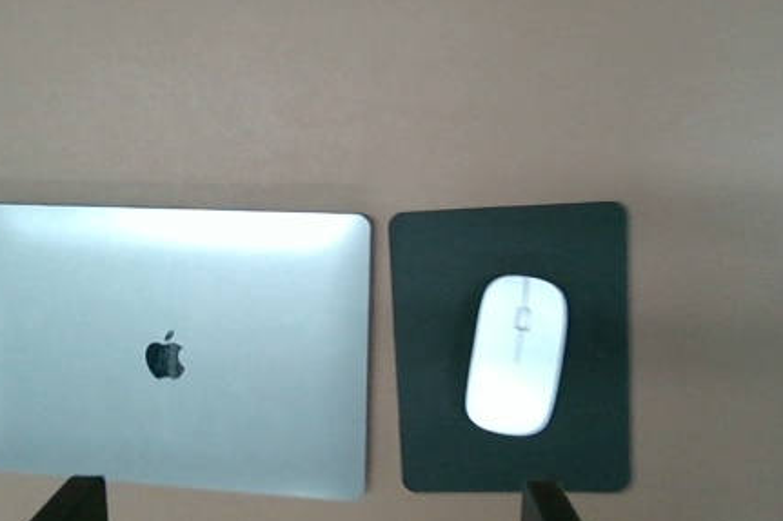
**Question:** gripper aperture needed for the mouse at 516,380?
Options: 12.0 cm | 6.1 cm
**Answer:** 6.1 cm

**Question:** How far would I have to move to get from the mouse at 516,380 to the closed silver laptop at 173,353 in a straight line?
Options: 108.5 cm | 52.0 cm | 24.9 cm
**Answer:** 24.9 cm

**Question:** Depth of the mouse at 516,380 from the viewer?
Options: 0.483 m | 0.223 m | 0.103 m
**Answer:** 0.483 m

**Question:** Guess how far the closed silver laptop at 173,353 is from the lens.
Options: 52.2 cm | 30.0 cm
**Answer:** 52.2 cm

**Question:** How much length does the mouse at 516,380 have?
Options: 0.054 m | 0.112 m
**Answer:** 0.112 m

